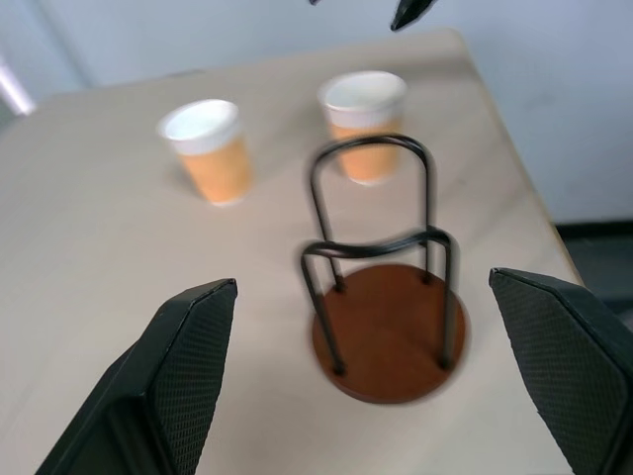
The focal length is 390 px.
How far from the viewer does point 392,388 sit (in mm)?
232

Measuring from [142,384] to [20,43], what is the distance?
1029 mm

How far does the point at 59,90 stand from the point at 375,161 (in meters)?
0.83

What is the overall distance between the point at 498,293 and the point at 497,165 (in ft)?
1.00

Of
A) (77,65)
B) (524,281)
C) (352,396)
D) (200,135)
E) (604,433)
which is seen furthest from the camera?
(77,65)

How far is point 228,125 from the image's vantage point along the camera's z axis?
354 mm

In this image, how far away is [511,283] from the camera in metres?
0.09

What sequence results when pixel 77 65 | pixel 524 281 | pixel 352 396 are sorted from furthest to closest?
pixel 77 65 > pixel 352 396 > pixel 524 281

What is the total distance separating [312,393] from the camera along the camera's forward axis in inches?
9.65

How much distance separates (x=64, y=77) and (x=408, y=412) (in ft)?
3.17

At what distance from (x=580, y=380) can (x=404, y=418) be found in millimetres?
179

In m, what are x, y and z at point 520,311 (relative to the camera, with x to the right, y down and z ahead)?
(0.047, 0.017, 0.089)

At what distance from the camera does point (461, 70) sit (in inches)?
19.59

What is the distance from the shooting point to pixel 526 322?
8.6 centimetres

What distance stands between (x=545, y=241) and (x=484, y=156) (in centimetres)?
11.7

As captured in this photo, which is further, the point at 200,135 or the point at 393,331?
the point at 200,135

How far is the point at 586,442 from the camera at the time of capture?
0.218 ft

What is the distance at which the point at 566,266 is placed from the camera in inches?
10.88

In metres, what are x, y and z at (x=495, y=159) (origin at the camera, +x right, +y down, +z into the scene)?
(0.170, -0.077, 0.372)

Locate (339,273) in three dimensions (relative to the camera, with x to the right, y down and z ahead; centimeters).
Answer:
(1.7, 2.5, 28.5)

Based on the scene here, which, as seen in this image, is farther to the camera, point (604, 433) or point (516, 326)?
point (516, 326)

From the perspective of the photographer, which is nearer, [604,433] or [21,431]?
[604,433]

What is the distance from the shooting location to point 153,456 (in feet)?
0.20
